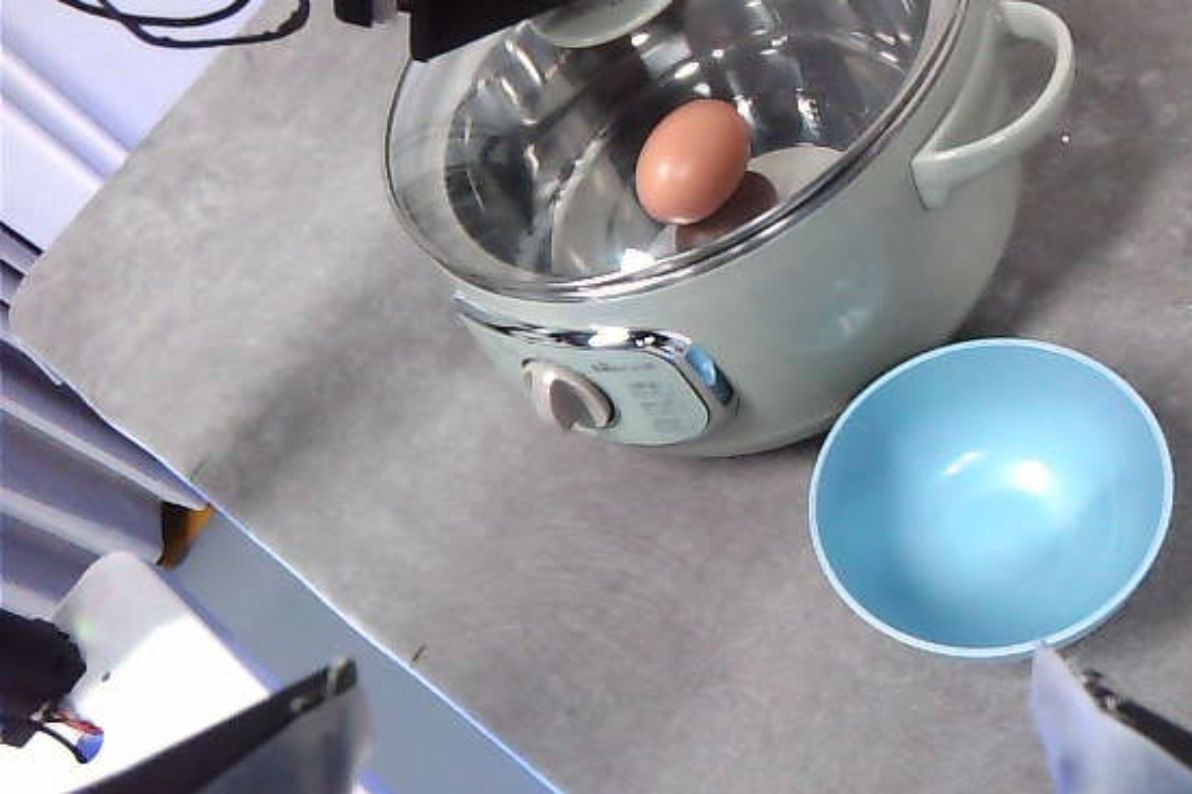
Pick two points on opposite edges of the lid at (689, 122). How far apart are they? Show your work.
True size: about 21.5 cm
Edges: (398, 205), (943, 50)
Apparent size = sqrt((943 - 398)^2 + (205 - 50)^2) = 567 px
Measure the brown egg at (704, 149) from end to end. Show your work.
True size: about 5.8 cm
Edges: (644, 209), (739, 115)
Apparent size = sqrt((739 - 644)^2 + (209 - 115)^2) = 134 px
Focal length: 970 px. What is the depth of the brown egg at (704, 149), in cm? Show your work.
Depth = focal length * true size / apparent size = 970 * 5.8 / 134 = 42.0 cm
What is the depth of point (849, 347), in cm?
36.7
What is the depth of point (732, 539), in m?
0.43
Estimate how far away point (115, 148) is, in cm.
134.7
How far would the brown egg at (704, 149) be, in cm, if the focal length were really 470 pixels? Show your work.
Depth = focal length * true size / apparent size = 470 * 5.8 / 134 = 20.3 cm
